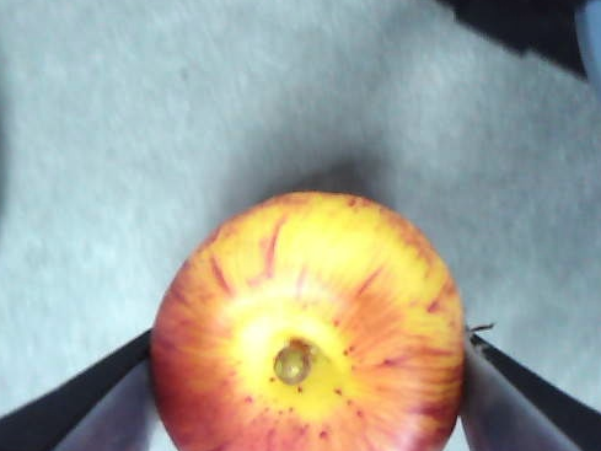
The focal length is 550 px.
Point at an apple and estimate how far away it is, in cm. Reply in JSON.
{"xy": [306, 349], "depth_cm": 10.3}
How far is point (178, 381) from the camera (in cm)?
10.7
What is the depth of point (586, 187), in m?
0.172
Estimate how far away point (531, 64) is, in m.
0.167
